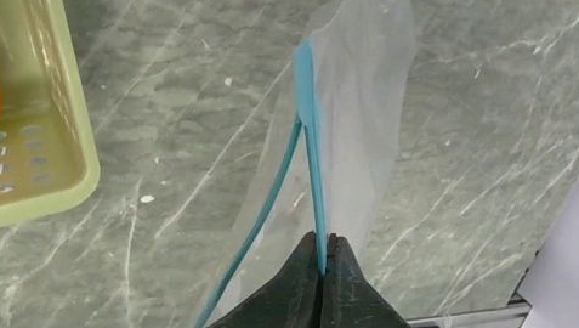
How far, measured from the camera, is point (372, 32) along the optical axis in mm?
371

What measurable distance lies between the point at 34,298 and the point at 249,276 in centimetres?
15.3

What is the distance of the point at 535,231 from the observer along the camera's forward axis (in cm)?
62.5

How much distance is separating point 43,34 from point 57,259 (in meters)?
0.161

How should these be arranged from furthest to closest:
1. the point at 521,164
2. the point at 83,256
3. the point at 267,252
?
1. the point at 521,164
2. the point at 267,252
3. the point at 83,256

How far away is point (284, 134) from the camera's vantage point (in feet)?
1.270

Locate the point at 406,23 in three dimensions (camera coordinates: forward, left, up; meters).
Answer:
(0.382, -0.086, 0.103)

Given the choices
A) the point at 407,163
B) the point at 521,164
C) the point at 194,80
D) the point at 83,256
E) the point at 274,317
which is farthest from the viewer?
the point at 521,164

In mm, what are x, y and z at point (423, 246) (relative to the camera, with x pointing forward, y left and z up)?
(527, -139, -85)

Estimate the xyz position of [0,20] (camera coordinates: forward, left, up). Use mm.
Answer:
(275, 140, 70)

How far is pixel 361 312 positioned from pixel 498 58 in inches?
16.54

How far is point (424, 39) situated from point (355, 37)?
69 mm

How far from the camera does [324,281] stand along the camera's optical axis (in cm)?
10.7

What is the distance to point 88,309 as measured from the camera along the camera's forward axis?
379 millimetres

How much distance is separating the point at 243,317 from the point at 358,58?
31.3cm

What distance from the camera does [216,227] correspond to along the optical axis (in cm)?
39.7

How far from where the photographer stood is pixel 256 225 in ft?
1.349

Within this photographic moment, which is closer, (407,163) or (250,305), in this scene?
(250,305)

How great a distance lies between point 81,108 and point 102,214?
0.137 meters

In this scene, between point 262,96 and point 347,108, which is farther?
point 347,108

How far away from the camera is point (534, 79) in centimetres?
48.7

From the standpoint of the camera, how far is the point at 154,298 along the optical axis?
0.402m

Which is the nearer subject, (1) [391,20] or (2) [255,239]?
(1) [391,20]
